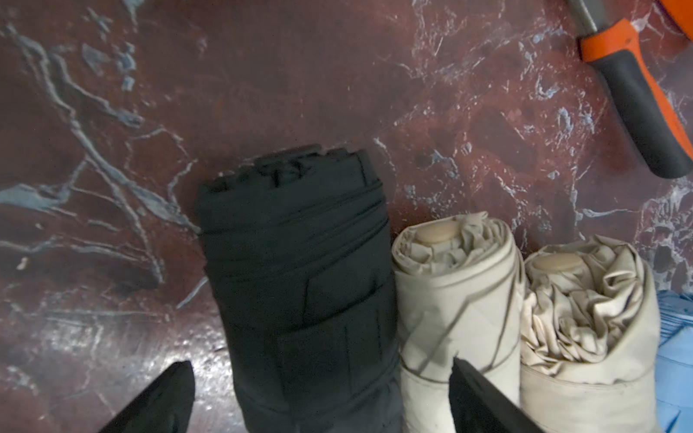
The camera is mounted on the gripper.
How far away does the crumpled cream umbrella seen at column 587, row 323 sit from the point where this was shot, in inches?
Depth: 5.6 in.
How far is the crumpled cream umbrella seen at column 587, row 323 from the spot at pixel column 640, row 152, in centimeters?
Just about 13.7 cm.
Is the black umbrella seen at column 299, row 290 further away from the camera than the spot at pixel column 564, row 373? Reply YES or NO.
NO
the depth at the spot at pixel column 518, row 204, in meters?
0.181 m or so.
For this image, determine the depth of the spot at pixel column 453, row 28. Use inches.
The camera is 5.8 in from the spot at pixel column 453, row 28.
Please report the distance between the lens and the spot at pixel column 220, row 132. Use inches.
Estimated at 4.3 in.
